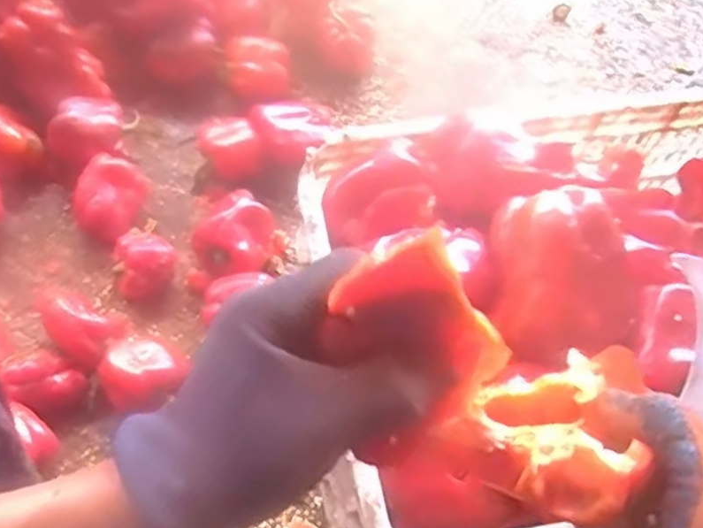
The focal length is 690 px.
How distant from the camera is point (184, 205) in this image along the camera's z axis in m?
0.859

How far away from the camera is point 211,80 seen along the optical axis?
3.010ft

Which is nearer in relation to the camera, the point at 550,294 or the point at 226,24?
the point at 550,294

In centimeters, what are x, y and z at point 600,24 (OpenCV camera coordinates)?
(39.3, -37.8, 109.8)

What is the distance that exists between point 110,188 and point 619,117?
1.830ft

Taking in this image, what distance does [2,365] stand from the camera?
684mm

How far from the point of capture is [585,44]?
1.062 metres

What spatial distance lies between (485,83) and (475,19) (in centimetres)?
13.3

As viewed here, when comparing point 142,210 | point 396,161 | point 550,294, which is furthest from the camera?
point 142,210

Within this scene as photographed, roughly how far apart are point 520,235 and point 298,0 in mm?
593

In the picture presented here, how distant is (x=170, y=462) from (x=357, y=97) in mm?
773

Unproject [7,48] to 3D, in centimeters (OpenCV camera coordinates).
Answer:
(-43.1, -27.1, 84.6)

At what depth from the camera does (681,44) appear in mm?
1084

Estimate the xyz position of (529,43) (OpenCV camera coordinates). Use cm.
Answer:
(26.9, -33.4, 105.3)

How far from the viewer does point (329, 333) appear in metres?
0.283

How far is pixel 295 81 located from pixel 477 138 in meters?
0.454

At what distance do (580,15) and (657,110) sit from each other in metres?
0.532

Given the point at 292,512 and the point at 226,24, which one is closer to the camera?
the point at 292,512

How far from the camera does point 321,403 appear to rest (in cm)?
27.1

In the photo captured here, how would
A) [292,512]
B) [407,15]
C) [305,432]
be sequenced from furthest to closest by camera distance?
[407,15] > [292,512] > [305,432]

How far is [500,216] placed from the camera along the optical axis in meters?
0.508

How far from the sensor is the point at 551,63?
1.031 meters

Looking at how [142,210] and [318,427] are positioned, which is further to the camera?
[142,210]
